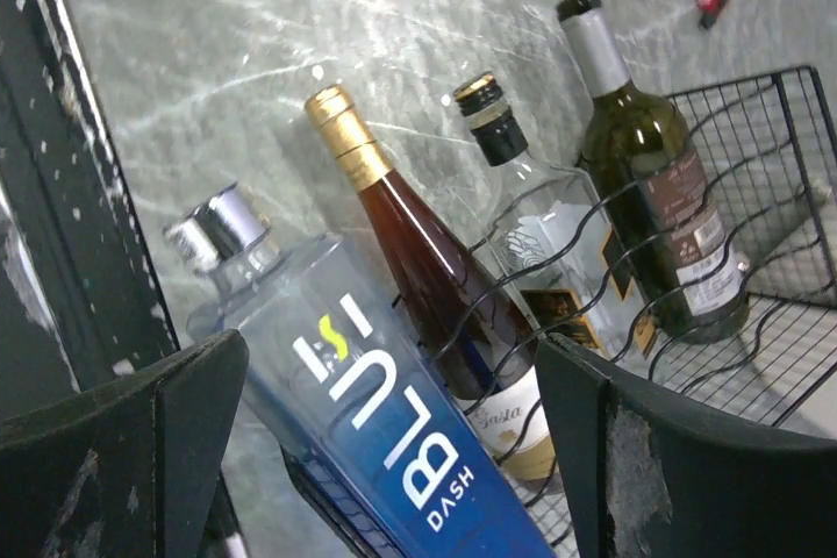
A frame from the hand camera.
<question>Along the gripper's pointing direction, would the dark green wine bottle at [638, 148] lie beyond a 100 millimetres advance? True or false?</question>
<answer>true</answer>
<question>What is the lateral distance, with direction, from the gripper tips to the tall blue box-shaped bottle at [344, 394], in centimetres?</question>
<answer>Roughly 1.9 centimetres to the left for the tall blue box-shaped bottle at [344, 394].</answer>
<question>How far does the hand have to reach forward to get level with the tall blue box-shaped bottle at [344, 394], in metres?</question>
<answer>Approx. 0.006 metres.</answer>
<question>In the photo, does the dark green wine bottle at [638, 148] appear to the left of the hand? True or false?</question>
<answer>false</answer>
